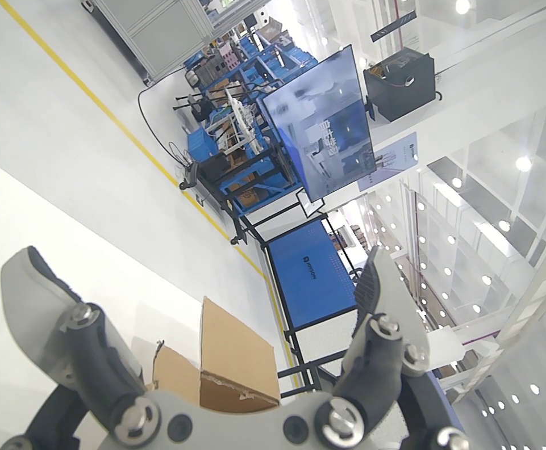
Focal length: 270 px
Q: Determine whether the spot at (101, 68) is positioned at a distance of less than 5 meters from the camera. Format: JSON
A: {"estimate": true}
Q: The spot at (238, 7) is how far from the camera, in m? Format: JSON
A: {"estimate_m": 2.88}
Q: What's the straight distance from the spot at (101, 68) over to the spot at (195, 20), in m? Format: JSON
A: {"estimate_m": 1.11}
Q: Seen from the camera, which is farther off, the spot at (396, 135) or the spot at (195, 20)? Format: JSON
A: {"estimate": "spot at (396, 135)"}
Q: If you stretched a string from the spot at (515, 144) straight to the spot at (484, 226), how long would it be, in m? Format: JSON
A: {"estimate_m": 1.37}
Q: How far back from the lens is the spot at (334, 331), in m? Format: JSON
A: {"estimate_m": 3.18}
Q: What depth would a depth sensor at the camera report for the spot at (484, 226), in m? Format: JSON
A: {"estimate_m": 4.84}
Q: The spot at (515, 144) is how far from the camera, in m? Format: JSON
A: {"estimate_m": 4.11}
